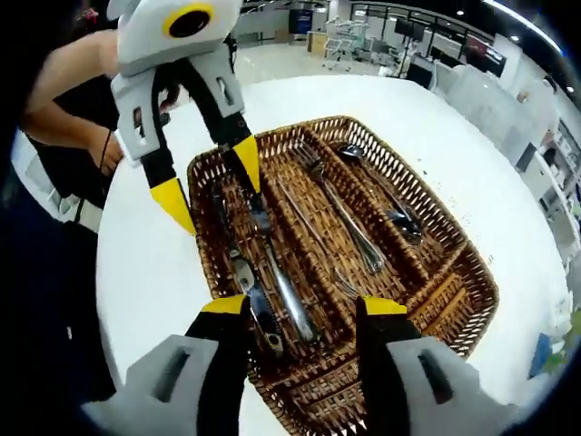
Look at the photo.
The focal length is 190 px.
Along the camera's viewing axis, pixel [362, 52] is 3401 mm out.
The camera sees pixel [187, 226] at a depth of 122 mm.
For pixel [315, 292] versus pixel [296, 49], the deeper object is pixel [296, 49].
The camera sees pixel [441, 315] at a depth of 151 mm.
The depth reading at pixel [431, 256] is 192 mm.
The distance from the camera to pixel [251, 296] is 169 mm.
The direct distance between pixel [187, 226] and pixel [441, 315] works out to 268 mm.
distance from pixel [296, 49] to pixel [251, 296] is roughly 6107 mm
